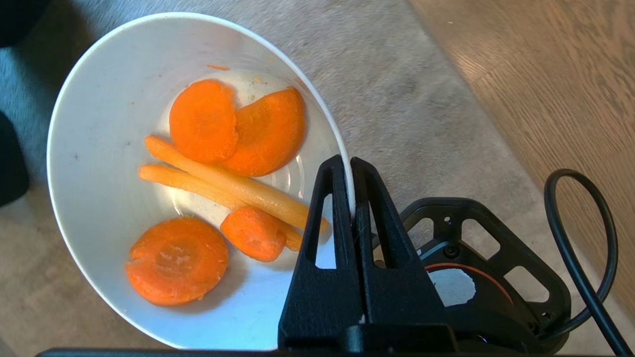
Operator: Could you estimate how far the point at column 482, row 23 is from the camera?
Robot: Approximately 0.680 metres.
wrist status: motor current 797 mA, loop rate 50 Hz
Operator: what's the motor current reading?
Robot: The motor current is 797 mA.
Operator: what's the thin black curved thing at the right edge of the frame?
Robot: a black cable
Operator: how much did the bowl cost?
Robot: can't tell from the photo
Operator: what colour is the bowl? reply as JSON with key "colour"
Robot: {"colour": "white"}
